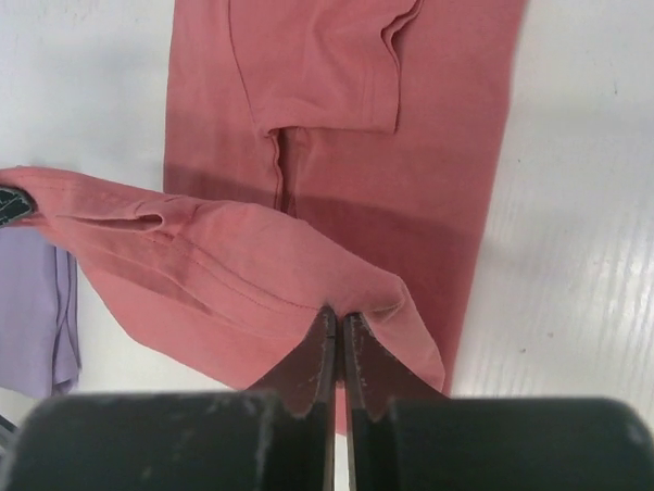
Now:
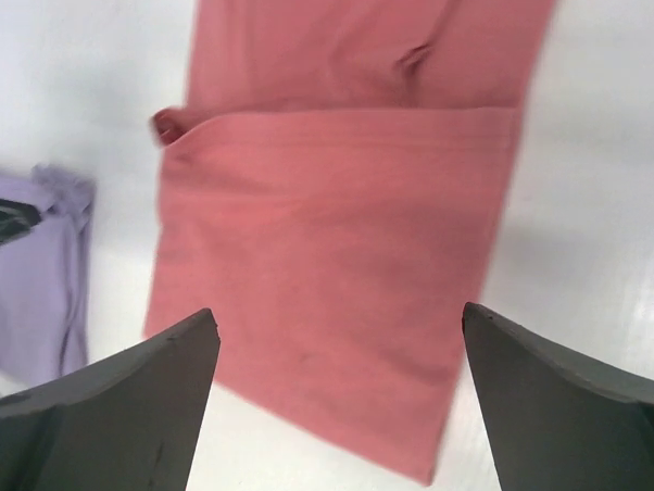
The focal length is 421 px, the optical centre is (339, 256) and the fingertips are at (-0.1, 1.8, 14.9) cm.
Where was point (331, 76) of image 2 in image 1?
[316, 50]
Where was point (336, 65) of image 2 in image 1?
[319, 39]
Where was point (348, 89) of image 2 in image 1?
[333, 63]
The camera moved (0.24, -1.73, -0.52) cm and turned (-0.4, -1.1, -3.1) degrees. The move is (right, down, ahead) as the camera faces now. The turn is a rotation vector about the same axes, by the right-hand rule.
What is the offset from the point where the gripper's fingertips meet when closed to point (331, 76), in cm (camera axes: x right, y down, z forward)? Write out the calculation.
In image 1: (316, 50)
Lens distortion: small
Without the rotation = (316, 50) rotated by (0.4, 1.1, 3.1) degrees = (335, 46)
Disparity in y = 46 - 76 = -30 px
Pixels from centre = 46 - 256 = -210 px
Depth = (focal length · move down - pixels from centre · move ahead) / disparity = (421 · (-1.73) - (-210) · (-0.52)) / (-30) = (-728.33 - 109.2) / (-30) = -837.53 / (-30) = 27.9 cm
Right of the camera = (x - centre x) · depth / focal length = (331 - 339) · 27.9 / 421 = -0.5 cm
Down from the camera = (y - centre y) · depth / focal length = (76 - 256) · 27.9 / 421 = -11.9 cm
Offset = (right, down, depth) - fingertips = (-0.5, -11.9, 27.9) - (-0.1, 1.8, 14.9) = (-0.4, -13.7, 13.0) cm
Between the fingers? no
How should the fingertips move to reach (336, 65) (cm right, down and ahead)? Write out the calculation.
In image 1: (319, 39)
Lens distortion: small
Without the rotation = (319, 39) rotated by (0.4, 1.1, 3.1) degrees = (339, 35)
Disparity in y = 35 - 65 = -30 px
Pixels from centre = 35 - 256 = -221 px
Depth = (focal length · move down - pixels from centre · move ahead) / disparity = (421 · (-1.73) - (-221) · (-0.52)) / (-30) = (-728.33 - 114.92) / (-30) = -843.25 / (-30) = 28.1 cm
Right of the camera = (x - centre x) · depth / focal length = (336 - 339) · 28.1 / 421 = -0.2 cm
Down from the camera = (y - centre y) · depth / focal length = (65 - 256) · 28.1 / 421 = -12.7 cm
Offset = (right, down, depth) - fingertips = (-0.2, -12.7, 28.1) - (-0.1, 1.8, 14.9) = (-0.1, -14.5, 13.2) cm
Between the fingers? no
